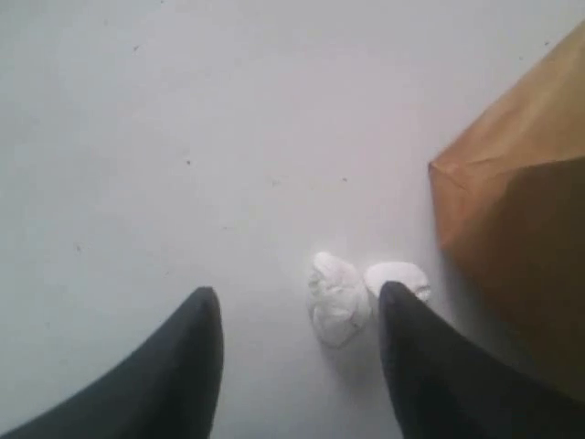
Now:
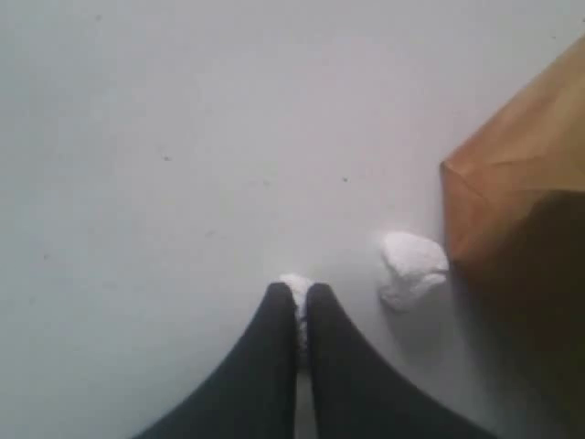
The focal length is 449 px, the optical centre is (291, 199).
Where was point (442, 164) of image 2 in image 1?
[430, 164]
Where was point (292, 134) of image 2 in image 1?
[297, 141]
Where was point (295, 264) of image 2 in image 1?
[303, 255]
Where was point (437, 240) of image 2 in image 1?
[429, 232]
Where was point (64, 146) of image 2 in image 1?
[101, 153]
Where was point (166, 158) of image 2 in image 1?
[188, 162]
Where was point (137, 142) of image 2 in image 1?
[163, 148]
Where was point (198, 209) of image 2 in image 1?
[216, 207]
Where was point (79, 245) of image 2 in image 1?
[112, 239]
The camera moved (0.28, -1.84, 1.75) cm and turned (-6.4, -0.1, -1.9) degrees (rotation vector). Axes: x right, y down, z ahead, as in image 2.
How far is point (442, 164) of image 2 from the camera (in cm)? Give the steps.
Match in image 1: (430, 164)
Lens distortion: small
Corrected for the turn = (430, 164) rotated by (6.4, 0.1, 1.9) degrees = (435, 118)
Shift in y = 118 - 164 = -46 px
Pixels from centre = 118 - 199 = -81 px
Depth = (focal length * move down - pixels from centre * move ahead) / shift = (449 * (-1.84) - (-81) * 1.75) / (-46) = (-826.16 - (-141.75)) / (-46) = -684.41 / (-46) = 14.9 cm
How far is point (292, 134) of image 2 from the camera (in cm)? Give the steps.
Match in image 1: (297, 141)
Lens distortion: small
Corrected for the turn = (297, 141) rotated by (6.4, 0.1, 1.9) degrees = (301, 89)
Shift in y = 89 - 134 = -45 px
Pixels from centre = 89 - 199 = -110 px
Depth = (focal length * move down - pixels from centre * move ahead) / shift = (449 * (-1.84) - (-110) * 1.75) / (-45) = (-826.16 - (-192.5)) / (-45) = -633.66 / (-45) = 14.1 cm
